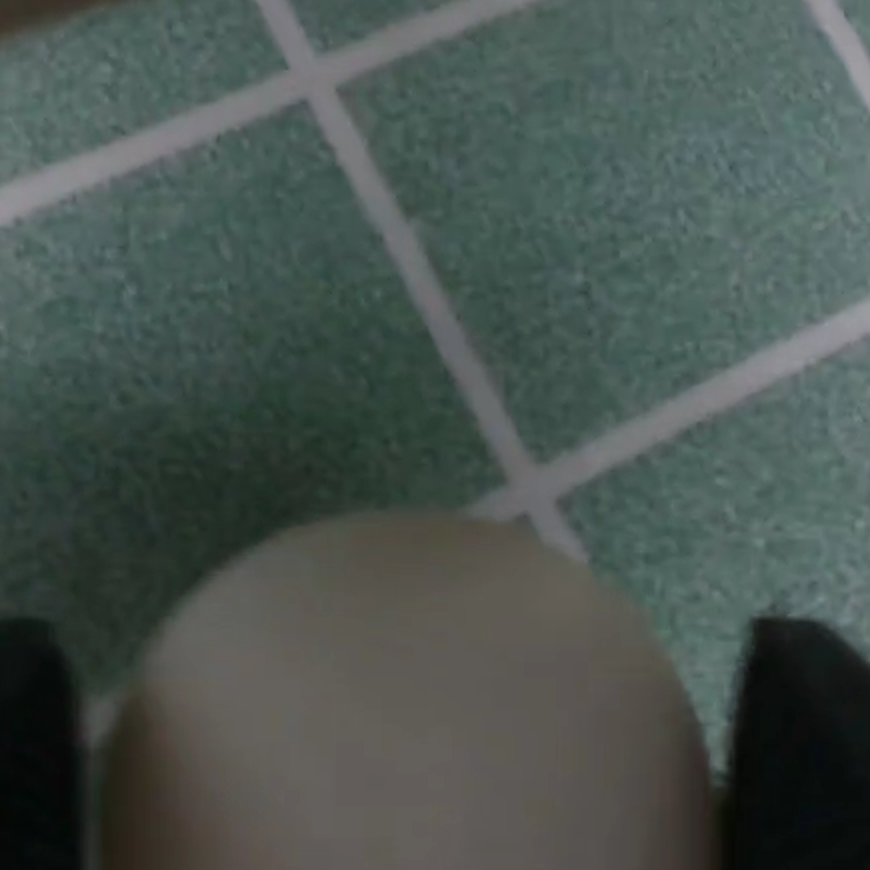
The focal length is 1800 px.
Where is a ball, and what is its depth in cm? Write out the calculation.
Position in the image: (405, 791)
Endpoints: (105, 757), (705, 757)
Span in pixels = 705 - 105 = 600 px
True span ≈ 3.7 cm
Depth = focal length · true span / span in pixels = 1800 · 3.7 / 600 = 11.1 cm
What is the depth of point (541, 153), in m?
0.16
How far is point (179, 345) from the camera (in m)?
0.15
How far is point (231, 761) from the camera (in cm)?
10.4
